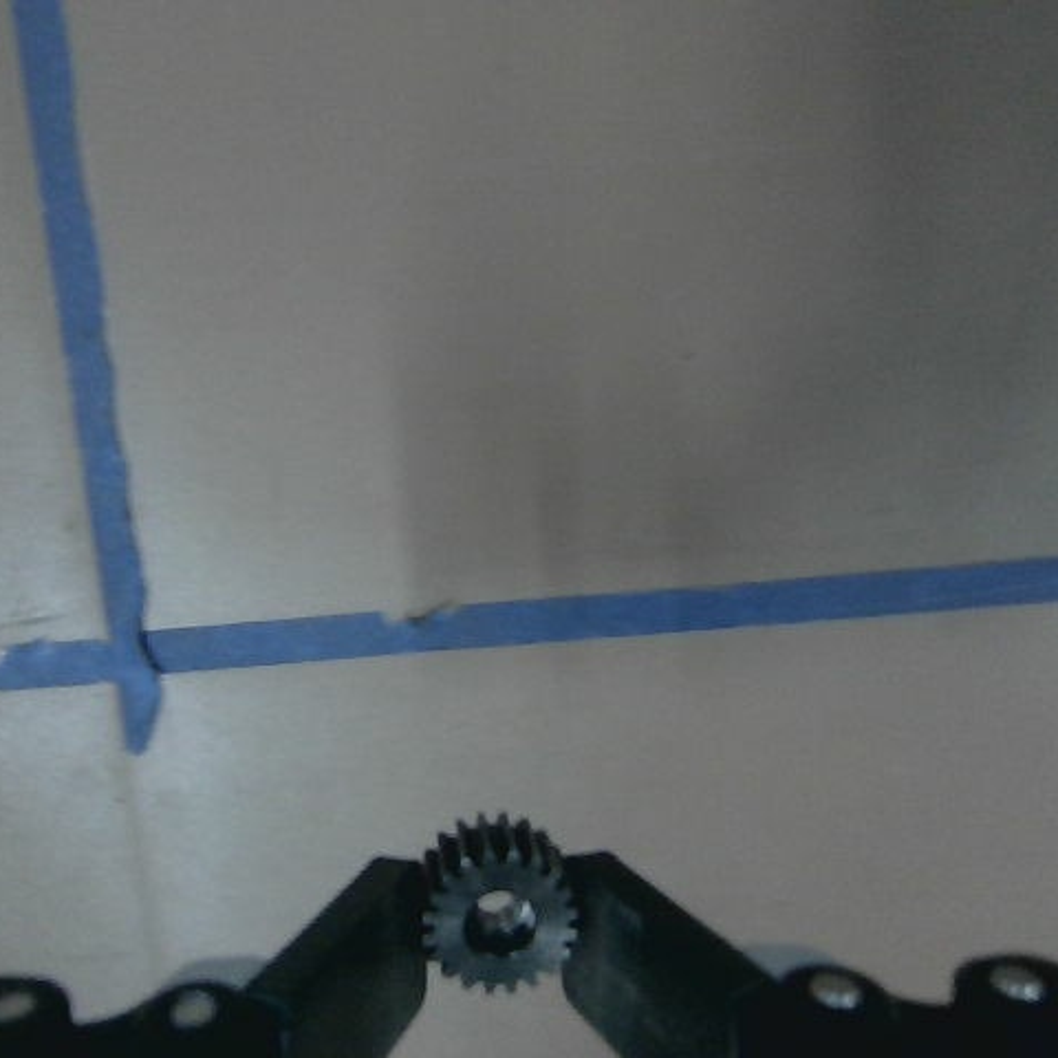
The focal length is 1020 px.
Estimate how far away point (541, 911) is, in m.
0.138
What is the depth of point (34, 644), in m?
0.221
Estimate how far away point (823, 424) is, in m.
0.214
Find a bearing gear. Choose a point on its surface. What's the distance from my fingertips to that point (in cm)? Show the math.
Where the fingertips would meet: pixel (489, 905), depth ≈ 16.0 cm
Bearing gear: pixel (499, 924), depth ≈ 14.2 cm
Ahead = object depth − fingertip depth = 14.2 − 16.0 = -1.8 cm
Right of the fingertips ≈ 0.0 cm
Down from the fingertips ≈ -0.4 cm
Straight-line distance = √(ahead² + right² + down²) = √((-1.8)² + 0.0² + (-0.4)²) = 1.8 cm
